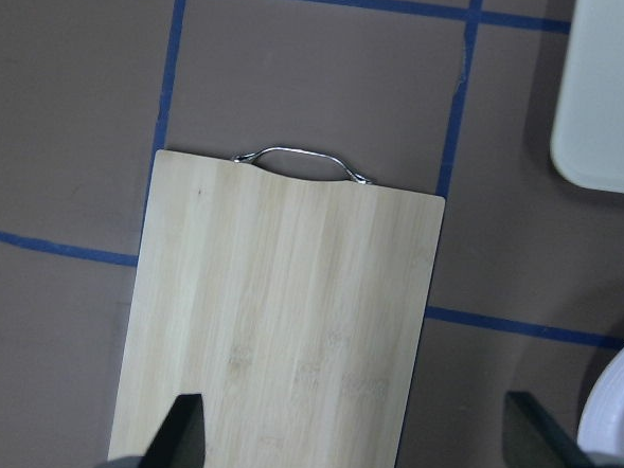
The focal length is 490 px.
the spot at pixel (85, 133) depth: 0.427 m
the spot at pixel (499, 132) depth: 0.393 m
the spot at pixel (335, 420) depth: 0.406 m
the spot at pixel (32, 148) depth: 0.433 m
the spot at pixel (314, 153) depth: 0.405 m
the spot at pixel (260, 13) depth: 0.407 m
